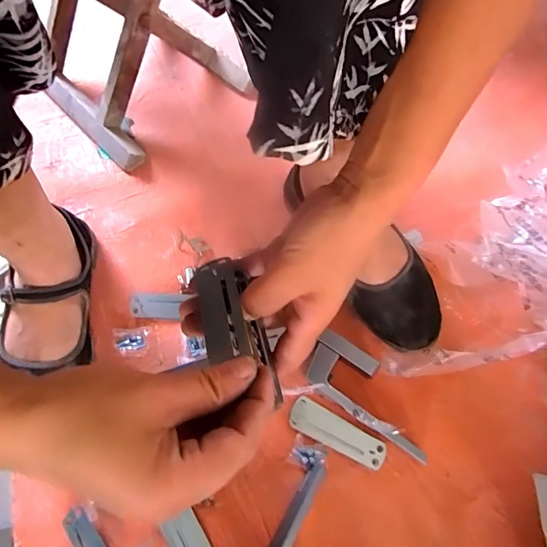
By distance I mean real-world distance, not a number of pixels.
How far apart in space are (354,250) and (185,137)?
1.412 ft

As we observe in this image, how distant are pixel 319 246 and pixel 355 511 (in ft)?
0.91

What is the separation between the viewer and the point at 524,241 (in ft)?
1.30

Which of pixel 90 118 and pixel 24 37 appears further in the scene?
pixel 90 118

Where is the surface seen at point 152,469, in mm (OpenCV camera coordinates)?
(-52, 84, 176)

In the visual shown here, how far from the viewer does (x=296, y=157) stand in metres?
0.18

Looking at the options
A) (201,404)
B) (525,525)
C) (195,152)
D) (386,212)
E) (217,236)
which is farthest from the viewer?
(195,152)

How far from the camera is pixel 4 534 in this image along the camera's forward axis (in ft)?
1.23

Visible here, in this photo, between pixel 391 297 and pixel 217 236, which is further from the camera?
pixel 217 236

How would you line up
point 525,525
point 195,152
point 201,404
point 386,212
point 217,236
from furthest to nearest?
1. point 195,152
2. point 217,236
3. point 525,525
4. point 386,212
5. point 201,404

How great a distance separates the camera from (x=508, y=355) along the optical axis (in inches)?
15.97

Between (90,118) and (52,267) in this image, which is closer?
(52,267)

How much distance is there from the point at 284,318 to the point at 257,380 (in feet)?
0.23

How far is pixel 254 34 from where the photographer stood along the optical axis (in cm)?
24.1

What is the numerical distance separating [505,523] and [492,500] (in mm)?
20

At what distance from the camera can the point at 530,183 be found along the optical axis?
0.50 meters

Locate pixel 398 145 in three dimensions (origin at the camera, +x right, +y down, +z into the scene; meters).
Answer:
(0.074, -0.076, 0.245)

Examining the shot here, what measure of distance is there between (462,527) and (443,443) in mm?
70

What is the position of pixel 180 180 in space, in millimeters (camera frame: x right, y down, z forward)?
(-124, -124, 551)

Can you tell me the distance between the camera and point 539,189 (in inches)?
19.26

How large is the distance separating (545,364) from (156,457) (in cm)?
41.9

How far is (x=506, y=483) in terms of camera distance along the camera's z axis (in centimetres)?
38.7

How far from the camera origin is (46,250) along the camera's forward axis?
1.226 feet
